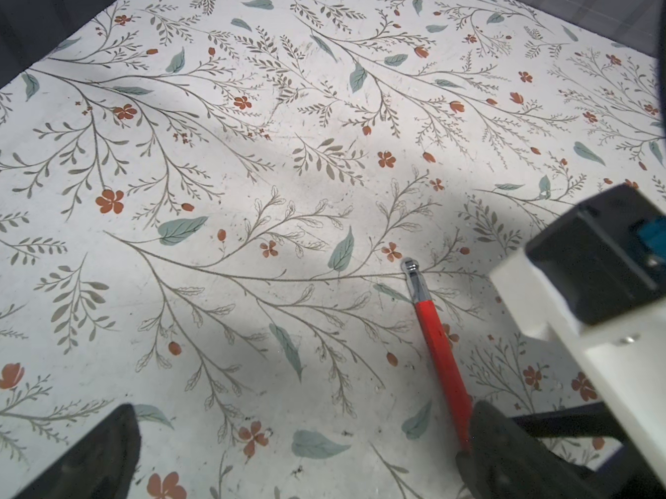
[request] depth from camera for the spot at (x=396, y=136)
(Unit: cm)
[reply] Roughly 29.5 cm.
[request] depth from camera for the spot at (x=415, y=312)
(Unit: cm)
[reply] Roughly 23.2 cm.
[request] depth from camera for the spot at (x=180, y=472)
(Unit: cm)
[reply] Roughly 16.6 cm.
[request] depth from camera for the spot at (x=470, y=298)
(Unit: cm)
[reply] Roughly 24.6 cm.
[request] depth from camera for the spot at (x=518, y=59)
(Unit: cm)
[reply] Roughly 38.4 cm.
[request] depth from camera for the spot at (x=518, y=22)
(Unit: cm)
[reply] Roughly 41.9 cm.
